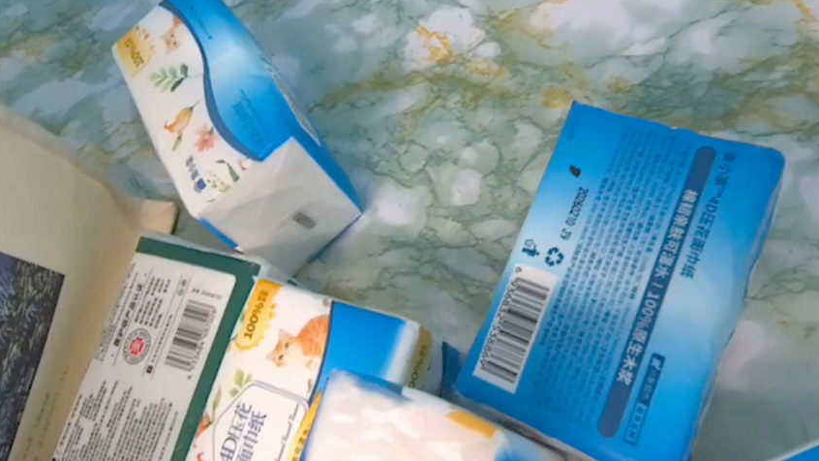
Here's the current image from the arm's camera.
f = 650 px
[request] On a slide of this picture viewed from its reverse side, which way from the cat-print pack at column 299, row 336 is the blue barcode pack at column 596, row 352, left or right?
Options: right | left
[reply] left
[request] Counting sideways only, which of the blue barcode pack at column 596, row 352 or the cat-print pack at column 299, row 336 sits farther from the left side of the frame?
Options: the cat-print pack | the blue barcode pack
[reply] the blue barcode pack
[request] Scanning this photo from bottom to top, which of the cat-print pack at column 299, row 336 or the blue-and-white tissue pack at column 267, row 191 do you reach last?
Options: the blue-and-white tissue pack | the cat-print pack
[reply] the blue-and-white tissue pack
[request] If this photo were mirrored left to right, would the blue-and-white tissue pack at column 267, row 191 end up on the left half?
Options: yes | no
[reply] no
